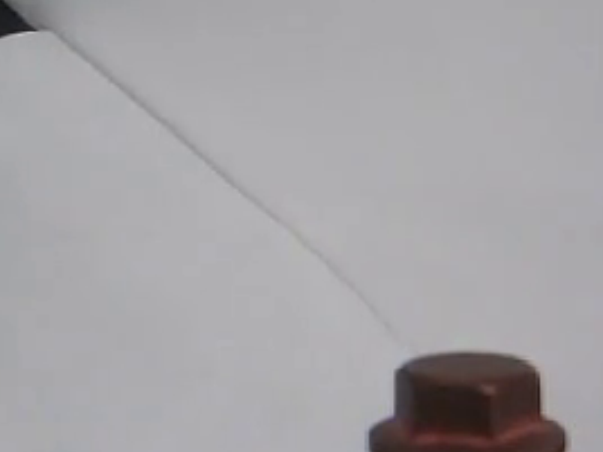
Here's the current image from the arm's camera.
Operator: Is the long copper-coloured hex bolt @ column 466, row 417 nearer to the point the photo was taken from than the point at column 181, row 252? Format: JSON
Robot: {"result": true}
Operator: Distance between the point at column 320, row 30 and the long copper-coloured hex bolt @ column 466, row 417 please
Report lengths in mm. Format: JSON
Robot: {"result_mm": 585}
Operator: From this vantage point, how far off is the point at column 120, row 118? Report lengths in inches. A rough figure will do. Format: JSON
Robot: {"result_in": 29}
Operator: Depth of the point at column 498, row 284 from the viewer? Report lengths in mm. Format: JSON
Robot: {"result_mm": 672}
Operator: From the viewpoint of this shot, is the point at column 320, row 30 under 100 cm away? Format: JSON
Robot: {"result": true}
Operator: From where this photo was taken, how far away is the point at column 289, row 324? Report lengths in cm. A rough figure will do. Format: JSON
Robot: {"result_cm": 66}
